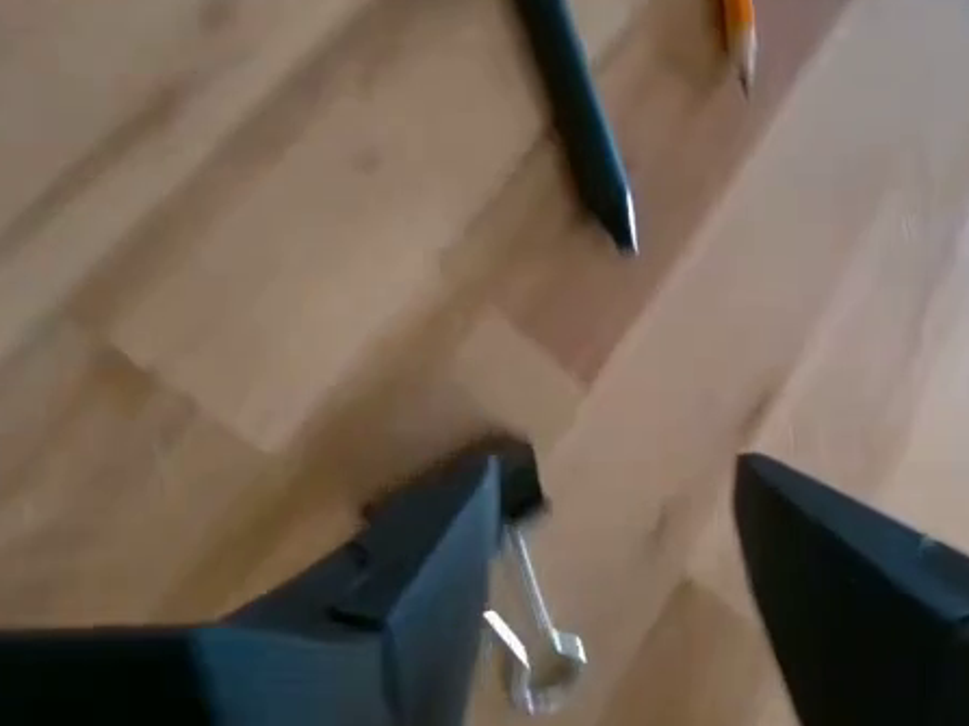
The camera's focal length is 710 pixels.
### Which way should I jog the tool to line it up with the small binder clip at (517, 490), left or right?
Left.

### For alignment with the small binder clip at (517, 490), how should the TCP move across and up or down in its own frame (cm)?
1.9 cm to the left, 2.2 cm down.

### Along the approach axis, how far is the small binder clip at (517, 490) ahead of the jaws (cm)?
About 3.3 cm.

